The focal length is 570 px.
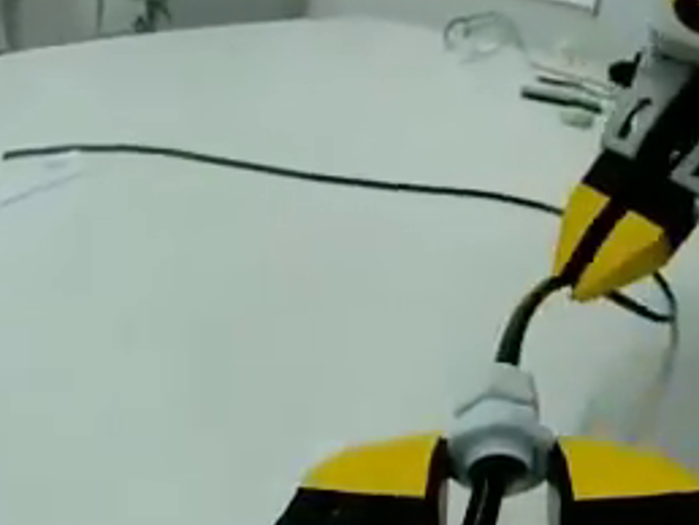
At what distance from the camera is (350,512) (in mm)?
87

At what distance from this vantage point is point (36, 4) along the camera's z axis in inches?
113.09

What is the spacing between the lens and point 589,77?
141.1 centimetres

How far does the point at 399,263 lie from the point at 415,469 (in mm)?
327

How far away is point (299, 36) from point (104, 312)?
3.926 ft

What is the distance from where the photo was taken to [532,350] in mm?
340

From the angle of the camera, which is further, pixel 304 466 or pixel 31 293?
pixel 31 293

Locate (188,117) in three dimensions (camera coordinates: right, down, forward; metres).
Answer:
(-0.206, -0.171, 0.682)

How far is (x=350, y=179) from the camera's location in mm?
560

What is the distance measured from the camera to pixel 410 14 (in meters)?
2.409

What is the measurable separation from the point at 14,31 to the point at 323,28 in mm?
2445

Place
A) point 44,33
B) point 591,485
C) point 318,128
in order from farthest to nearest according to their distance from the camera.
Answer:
1. point 44,33
2. point 318,128
3. point 591,485

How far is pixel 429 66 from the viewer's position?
1.202 meters

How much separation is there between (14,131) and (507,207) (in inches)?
22.10

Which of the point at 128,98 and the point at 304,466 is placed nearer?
the point at 304,466

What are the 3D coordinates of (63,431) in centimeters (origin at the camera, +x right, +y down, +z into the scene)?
(-14.2, 8.4, 24.7)

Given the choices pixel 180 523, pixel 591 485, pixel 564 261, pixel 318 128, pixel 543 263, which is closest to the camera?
pixel 591 485

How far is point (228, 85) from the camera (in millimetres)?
848

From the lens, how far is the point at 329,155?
0.616 metres

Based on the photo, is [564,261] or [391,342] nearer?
[564,261]

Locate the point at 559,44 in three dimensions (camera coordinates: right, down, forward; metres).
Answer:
(0.851, -0.905, 2.139)

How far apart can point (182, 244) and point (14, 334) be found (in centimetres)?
15.1

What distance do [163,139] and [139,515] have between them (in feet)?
1.554
